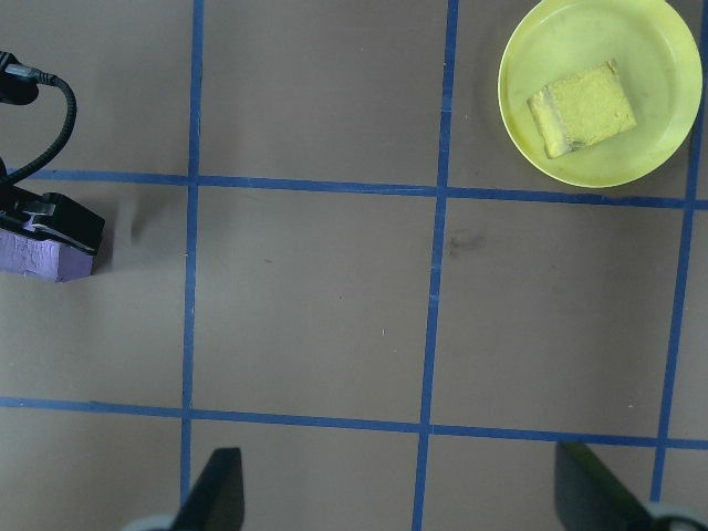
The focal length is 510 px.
range to the spot at [248, 61] (millimeters): 489
depth of the spot at [301, 239] (millimeters): 503
point-to-point distance the spot at [471, 399]–the spot at [248, 61] (millimeters): 397
direct distance the spot at [466, 25]–the spot at [301, 239] (millimeters): 255
estimated depth of the spot at [466, 25] (millimeters): 478
depth of the spot at [446, 293] (millimeters): 503
measured distance the spot at [278, 323] to the spot at [440, 406] (millimeters): 184
the spot at [440, 406] camera distance (millimeters): 515
